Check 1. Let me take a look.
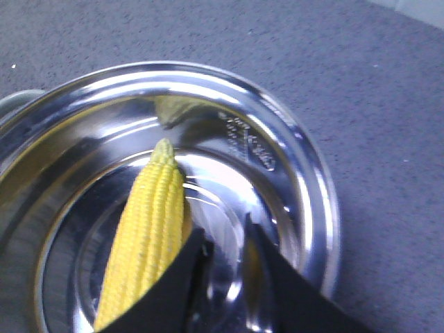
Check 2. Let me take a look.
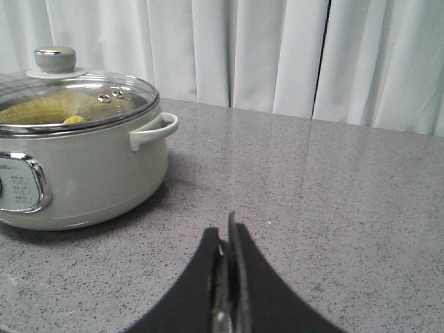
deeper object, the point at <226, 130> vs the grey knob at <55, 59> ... the point at <226, 130>
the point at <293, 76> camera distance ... 0.755 m
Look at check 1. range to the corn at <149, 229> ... 0.223 m
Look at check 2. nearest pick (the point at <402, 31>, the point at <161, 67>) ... the point at <402, 31>
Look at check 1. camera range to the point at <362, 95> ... 0.382 m
